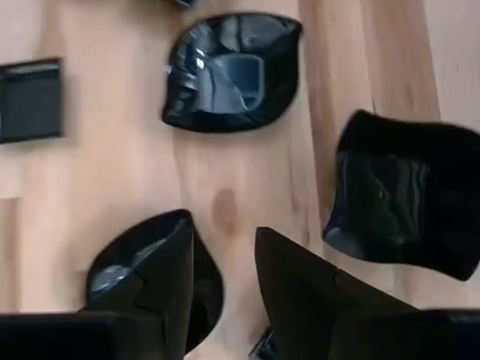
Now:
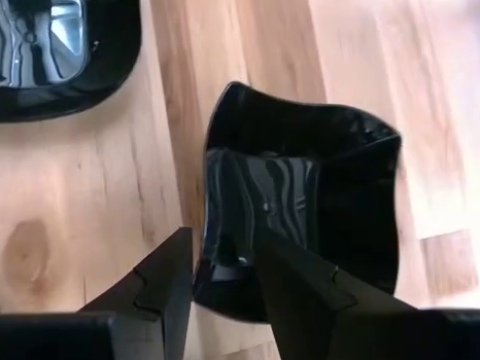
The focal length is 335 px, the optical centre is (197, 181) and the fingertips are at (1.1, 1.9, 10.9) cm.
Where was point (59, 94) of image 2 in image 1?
[247, 117]
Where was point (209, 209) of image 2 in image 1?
[337, 194]
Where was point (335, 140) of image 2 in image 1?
[440, 149]
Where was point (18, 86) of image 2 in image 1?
[226, 113]
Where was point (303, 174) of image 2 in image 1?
[415, 172]
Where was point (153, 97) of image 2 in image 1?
[303, 117]
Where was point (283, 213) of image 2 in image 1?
[396, 200]
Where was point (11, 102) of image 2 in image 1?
[223, 122]
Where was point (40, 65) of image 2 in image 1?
[238, 101]
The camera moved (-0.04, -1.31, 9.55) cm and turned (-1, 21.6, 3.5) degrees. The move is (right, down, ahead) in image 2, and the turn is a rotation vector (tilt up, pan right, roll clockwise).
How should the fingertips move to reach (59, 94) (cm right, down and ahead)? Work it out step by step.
Same point in image 1: (247, 117)
Lens distortion: small
Corrected for the turn = (247, 117) rotated by (1, -21.6, -3.5) degrees = (115, 111)
Disparity in x = 115 - 59 = 56 px
Pixels from centre = 115 - 197 = -82 px
Depth = (focal length * move right - pixels from centre * move ahead) / disparity = (335 * (-0.04) - (-82) * 9.55) / 56 = (-13.4 - (-783.1)) / 56 = 769.7 / 56 = 13.7 cm
Right of the camera = (x - centre x) * depth / focal length = (59 - 197) * 13.7 / 335 = -5.6 cm
Down from the camera = (y - centre y) * depth / focal length = (94 - 181) * 13.7 / 335 = -3.6 cm
Offset = (right, down, depth) - fingertips = (-5.6, -3.6, 13.7) - (1.1, 1.9, 10.9) = (-6.7, -5.5, 2.8) cm
Between the fingers? no
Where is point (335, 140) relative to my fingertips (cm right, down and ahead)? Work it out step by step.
Same point in image 1: (440, 149)
Lens distortion: small
Corrected for the turn = (440, 149) rotated by (1, -21.6, -3.5) degrees = (281, 140)
Disparity in x = 281 - 335 = -54 px
Pixels from centre = 281 - 197 = 84 px
Depth = (focal length * move right - pixels from centre * move ahead) / disparity = (335 * (-0.04) - 84 * 9.55) / (-54) = (-13.4 - 802.2) / (-54) = -815.6 / (-54) = 15.1 cm
Right of the camera = (x - centre x) * depth / focal length = (335 - 197) * 15.1 / 335 = 6.2 cm
Down from the camera = (y - centre y) * depth / focal length = (140 - 181) * 15.1 / 335 = -1.8 cm
Offset = (right, down, depth) - fingertips = (6.2, -1.8, 15.1) - (1.1, 1.9, 10.9) = (5.1, -3.7, 4.2) cm
Between the fingers? no
